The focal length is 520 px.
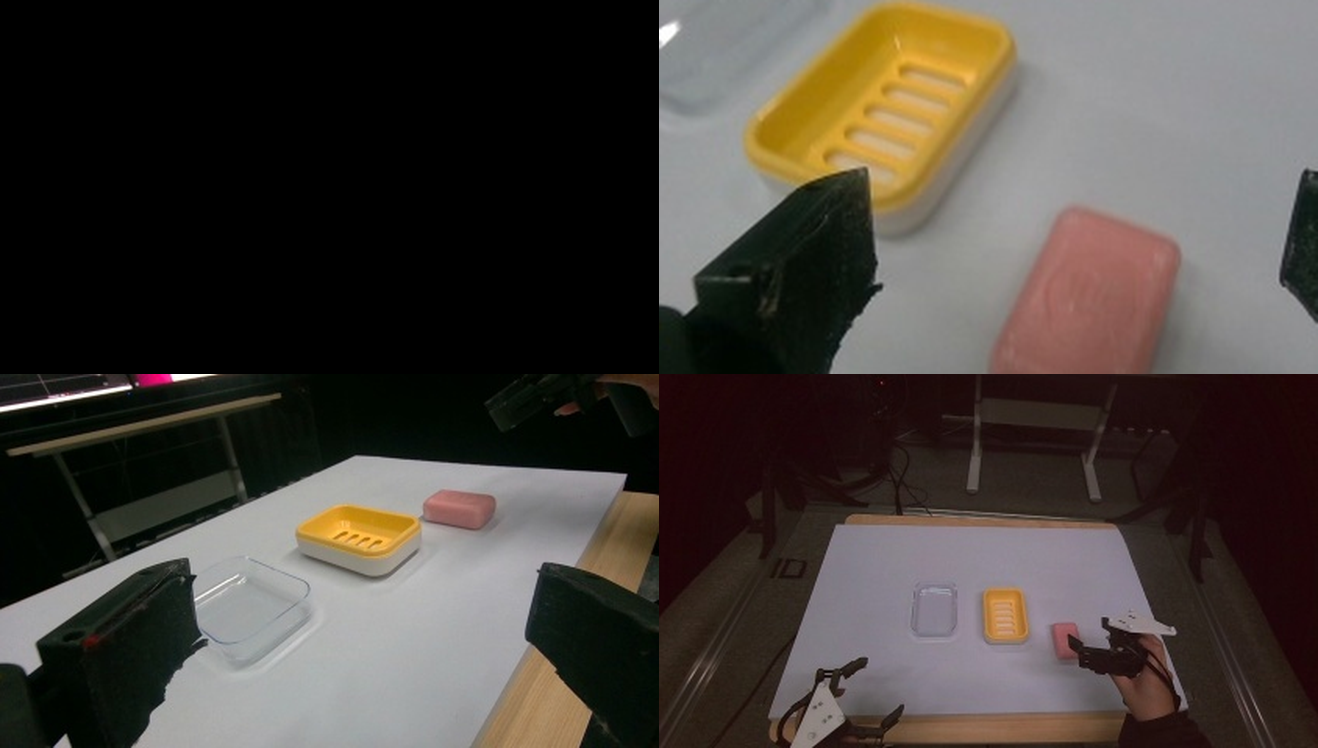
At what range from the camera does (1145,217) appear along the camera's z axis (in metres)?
0.24

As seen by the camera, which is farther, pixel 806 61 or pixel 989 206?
pixel 806 61

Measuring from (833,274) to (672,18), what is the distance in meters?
0.37

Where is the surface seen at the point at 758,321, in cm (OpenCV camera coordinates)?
(-2.7, 1.6, 6.4)

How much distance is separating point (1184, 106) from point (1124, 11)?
0.09 m

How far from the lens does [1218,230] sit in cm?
23.4

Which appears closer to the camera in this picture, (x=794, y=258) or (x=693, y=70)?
(x=794, y=258)

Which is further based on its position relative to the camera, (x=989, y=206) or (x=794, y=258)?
(x=989, y=206)

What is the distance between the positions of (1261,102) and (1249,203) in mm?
71

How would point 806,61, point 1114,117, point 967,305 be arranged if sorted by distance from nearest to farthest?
1. point 967,305
2. point 1114,117
3. point 806,61

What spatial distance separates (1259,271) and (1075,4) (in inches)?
8.28

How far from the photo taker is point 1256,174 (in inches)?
9.86

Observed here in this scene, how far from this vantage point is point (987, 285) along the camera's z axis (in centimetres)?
22.9

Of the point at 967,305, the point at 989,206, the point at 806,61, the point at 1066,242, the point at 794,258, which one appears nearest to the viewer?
the point at 794,258

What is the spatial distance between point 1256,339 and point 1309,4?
0.795ft

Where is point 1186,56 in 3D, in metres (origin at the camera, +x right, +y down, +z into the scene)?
(0.120, -0.078, 0.305)

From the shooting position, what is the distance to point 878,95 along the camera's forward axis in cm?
29.0

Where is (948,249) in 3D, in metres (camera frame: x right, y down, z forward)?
(-0.018, 0.028, 0.242)

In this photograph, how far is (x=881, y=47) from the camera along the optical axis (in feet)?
0.99

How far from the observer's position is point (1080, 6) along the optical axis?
0.34 meters

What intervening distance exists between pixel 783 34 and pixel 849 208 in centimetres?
30.8

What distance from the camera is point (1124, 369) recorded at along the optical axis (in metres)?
0.17

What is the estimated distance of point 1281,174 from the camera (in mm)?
249
